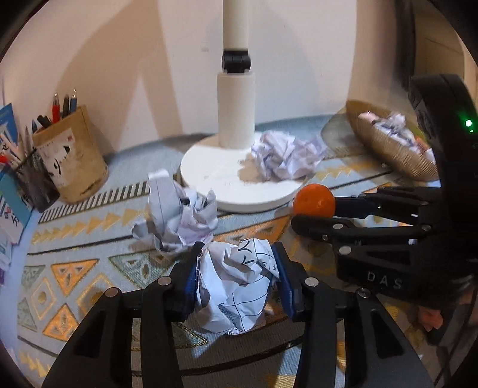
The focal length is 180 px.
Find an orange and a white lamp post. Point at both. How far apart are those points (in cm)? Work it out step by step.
Orange: at (314, 201), depth: about 14.0 cm
White lamp post: at (236, 113), depth: about 20.0 cm
Offset across the image: about 12.0 cm
Depth offset = 20.0 - 14.0 = 6.0 cm
Straight-line distance = sqrt(offset across the image^2 + depth offset^2) = sqrt(12.0^2 + 6.0^2) = 13.4 cm
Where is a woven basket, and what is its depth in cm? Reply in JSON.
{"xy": [388, 146], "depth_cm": 19.4}
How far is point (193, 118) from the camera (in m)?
0.266
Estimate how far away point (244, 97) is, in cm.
18.7
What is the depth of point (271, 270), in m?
0.089
